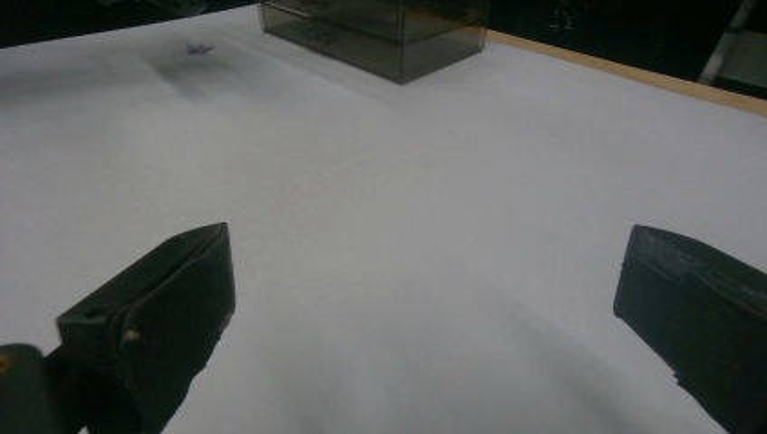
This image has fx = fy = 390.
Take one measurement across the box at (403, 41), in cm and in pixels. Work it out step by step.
Physical size: about 20.6 cm
Opposite edges: (290, 41), (483, 41)
Apparent size = 483 - 290 = 193 px
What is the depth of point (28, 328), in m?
0.167
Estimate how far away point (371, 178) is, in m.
0.245
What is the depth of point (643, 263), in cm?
8.6
